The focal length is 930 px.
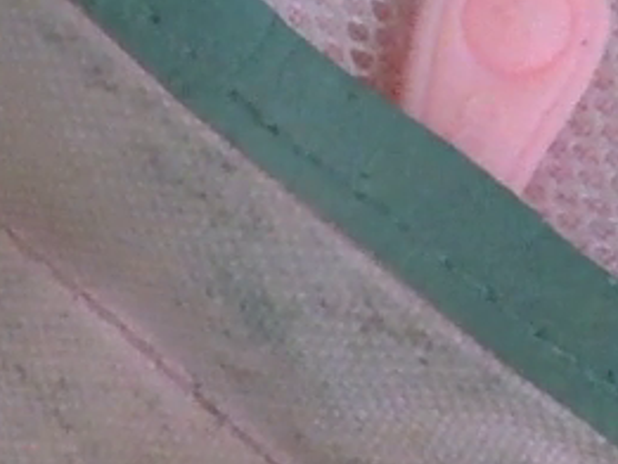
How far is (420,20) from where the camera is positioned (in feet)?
0.21

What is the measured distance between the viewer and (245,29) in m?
0.06

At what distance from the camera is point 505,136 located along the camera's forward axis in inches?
2.58

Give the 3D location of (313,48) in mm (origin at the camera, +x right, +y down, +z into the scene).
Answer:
(0, -12, 64)

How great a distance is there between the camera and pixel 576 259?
0.07 meters

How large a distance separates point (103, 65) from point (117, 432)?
25 mm

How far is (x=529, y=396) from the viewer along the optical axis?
0.213 ft

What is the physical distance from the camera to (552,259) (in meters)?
0.07

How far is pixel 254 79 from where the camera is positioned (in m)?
0.06

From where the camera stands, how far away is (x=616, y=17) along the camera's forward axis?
0.219 feet

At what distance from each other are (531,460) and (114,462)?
0.03 meters

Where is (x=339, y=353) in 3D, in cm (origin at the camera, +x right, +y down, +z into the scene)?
(0.2, 0.9, 6.4)

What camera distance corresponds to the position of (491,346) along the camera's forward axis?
0.07 m

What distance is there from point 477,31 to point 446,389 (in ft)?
0.08

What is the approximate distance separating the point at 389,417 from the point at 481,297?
0.01 metres

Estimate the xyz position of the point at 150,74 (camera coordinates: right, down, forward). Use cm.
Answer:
(-1.0, -1.0, 6.1)

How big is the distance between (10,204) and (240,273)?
0.02m
